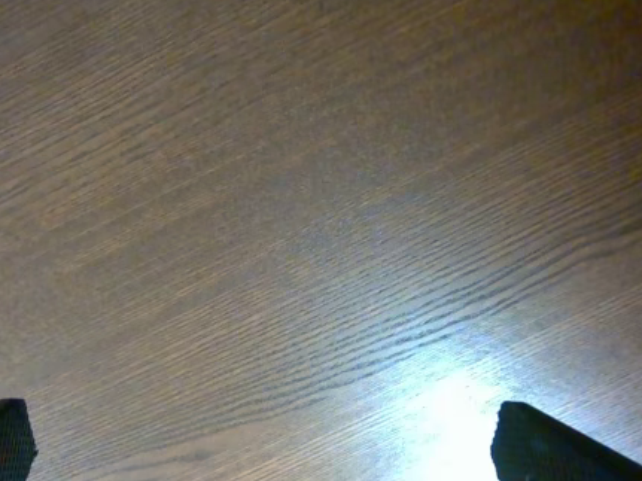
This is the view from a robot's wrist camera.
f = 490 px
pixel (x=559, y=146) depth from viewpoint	292mm
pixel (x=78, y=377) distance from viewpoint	259mm
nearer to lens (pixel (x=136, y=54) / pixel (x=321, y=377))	Pixel (x=136, y=54)
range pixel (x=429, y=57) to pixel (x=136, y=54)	155mm
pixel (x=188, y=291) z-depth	264mm
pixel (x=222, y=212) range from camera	261mm
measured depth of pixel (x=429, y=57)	269mm
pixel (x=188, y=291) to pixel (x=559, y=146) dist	224mm
